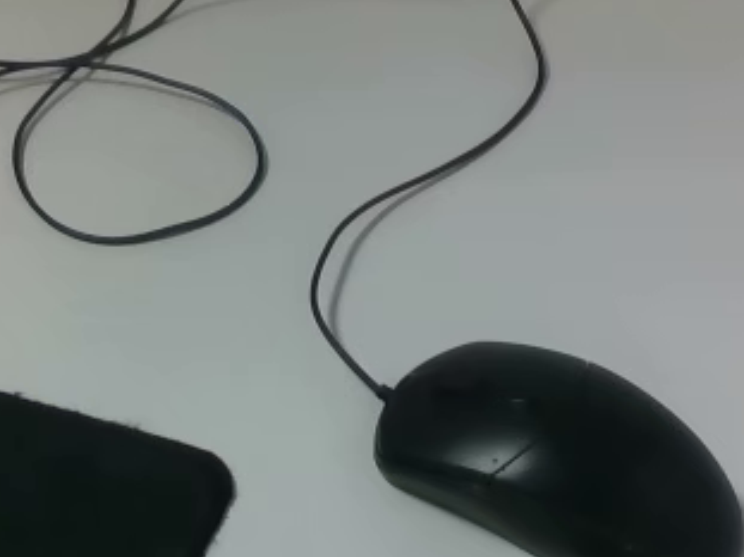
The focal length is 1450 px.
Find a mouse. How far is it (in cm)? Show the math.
Pixel: (525, 438)
Edges: (404, 379), (740, 547)
Apparent size = sqrt((740 - 404)^2 + (547 - 379)^2) = 376 px
Physical size ≈ 11.0 cm
Distance from the camera = focal length * physical size / apparent size = 1450 * 11.0 / 376 = 42.4 cm
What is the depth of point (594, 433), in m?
0.42
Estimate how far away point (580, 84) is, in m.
0.57
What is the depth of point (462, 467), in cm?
42.6
